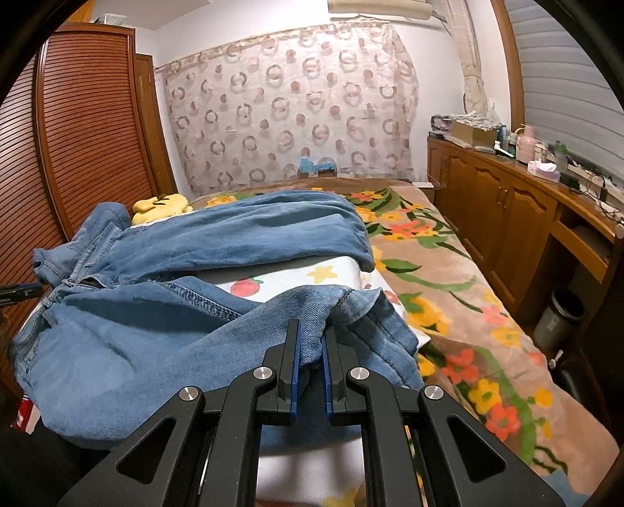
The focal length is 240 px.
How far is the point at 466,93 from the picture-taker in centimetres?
121.1

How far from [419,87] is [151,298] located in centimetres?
223.7

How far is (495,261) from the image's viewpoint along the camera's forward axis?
1044 millimetres

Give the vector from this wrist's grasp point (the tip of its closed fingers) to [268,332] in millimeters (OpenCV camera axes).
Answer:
(-25, 1, 5)

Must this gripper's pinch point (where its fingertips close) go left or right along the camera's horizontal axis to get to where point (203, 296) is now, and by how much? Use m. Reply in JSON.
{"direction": "left", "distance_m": 0.095}

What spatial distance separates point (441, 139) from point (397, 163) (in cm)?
45.8

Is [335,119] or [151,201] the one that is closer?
[151,201]

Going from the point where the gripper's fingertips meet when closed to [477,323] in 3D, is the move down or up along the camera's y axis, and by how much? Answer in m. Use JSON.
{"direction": "down", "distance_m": 0.085}

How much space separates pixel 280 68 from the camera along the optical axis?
1493 millimetres

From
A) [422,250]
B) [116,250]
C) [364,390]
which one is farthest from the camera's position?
[422,250]

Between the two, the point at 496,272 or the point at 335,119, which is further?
the point at 335,119

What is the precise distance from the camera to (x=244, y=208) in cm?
40.7

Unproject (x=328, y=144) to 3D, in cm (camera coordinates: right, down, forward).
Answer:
(16.0, -101.9, 186.2)

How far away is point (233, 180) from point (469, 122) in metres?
2.02

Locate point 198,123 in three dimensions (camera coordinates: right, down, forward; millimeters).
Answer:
(-1004, -1289, 1766)

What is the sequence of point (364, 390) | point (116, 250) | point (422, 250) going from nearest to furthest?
1. point (364, 390)
2. point (116, 250)
3. point (422, 250)

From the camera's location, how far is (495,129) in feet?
3.42

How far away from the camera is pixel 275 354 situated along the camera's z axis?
0.293 ft

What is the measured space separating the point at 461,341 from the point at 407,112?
191.5 centimetres

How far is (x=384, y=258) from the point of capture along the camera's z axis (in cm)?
68.7

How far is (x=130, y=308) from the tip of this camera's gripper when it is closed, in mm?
210

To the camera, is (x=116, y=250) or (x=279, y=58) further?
(x=279, y=58)

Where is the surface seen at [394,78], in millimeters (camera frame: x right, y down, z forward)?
(679, -1516, 1441)

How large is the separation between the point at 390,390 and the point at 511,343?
1.586 ft

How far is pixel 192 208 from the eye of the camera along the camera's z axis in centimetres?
129.6

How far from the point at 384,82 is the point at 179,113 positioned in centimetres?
181.0

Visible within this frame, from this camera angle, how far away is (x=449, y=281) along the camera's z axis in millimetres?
557
